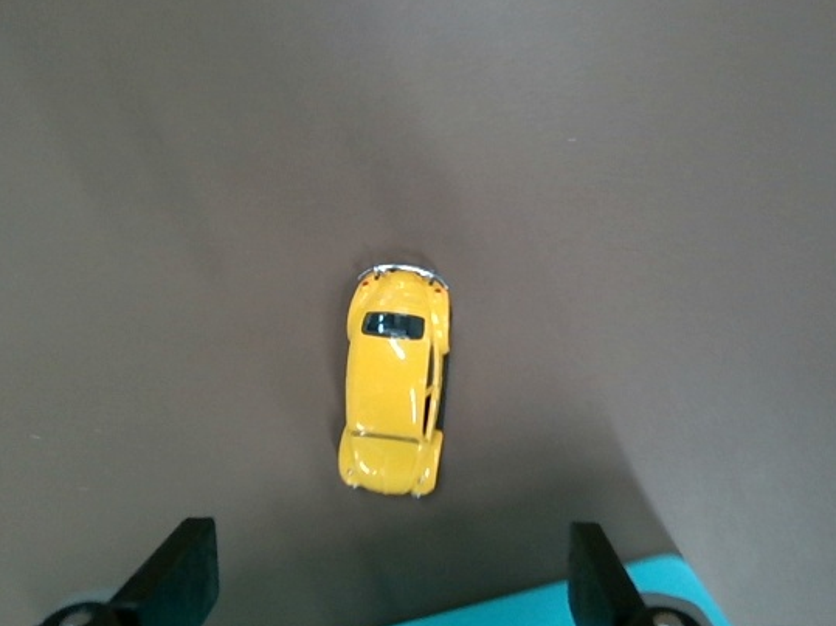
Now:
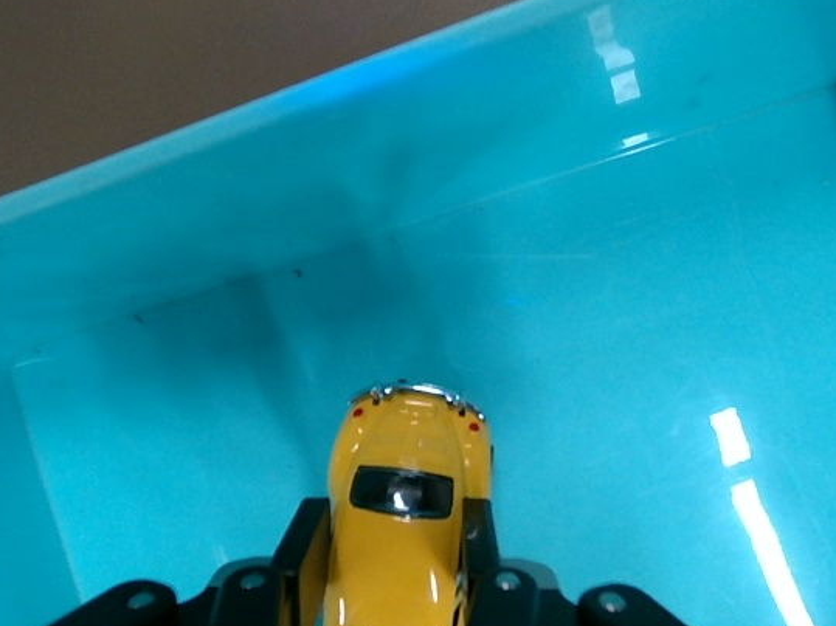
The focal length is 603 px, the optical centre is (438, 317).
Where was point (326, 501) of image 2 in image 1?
on the gripper
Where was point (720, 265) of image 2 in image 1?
out of view
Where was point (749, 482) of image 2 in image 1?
out of view
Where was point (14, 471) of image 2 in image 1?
out of view
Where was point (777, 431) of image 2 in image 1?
out of view
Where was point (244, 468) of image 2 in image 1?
out of view
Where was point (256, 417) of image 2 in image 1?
out of view
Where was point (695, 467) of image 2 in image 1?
out of view
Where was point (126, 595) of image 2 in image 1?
on the gripper
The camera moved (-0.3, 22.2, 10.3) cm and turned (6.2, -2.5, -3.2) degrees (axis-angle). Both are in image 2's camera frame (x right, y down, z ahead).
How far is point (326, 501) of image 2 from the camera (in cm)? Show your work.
Same point in image 1: it moves with the camera, so can't triangulate
Depth: about 15.6 cm
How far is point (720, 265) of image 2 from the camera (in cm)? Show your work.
Same point in image 1: out of view, so can't triangulate
Depth: about 17.5 cm
